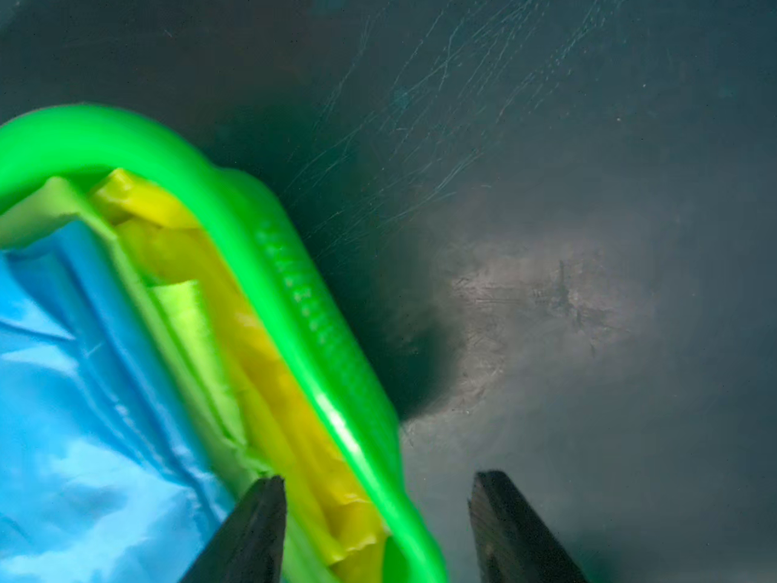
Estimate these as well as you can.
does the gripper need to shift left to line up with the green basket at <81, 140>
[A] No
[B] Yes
B
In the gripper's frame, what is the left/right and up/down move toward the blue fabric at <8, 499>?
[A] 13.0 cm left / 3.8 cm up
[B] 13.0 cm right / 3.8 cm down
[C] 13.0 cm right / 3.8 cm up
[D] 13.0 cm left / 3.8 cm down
D
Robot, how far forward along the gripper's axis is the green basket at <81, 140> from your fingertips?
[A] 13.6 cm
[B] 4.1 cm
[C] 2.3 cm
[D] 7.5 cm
D
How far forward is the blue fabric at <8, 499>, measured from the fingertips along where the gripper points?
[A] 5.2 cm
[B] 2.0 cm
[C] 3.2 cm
C
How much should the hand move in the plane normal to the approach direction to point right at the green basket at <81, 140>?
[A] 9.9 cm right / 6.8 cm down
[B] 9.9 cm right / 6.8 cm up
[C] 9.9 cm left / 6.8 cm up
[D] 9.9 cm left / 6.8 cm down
C
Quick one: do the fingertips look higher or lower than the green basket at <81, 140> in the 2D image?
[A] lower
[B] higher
A
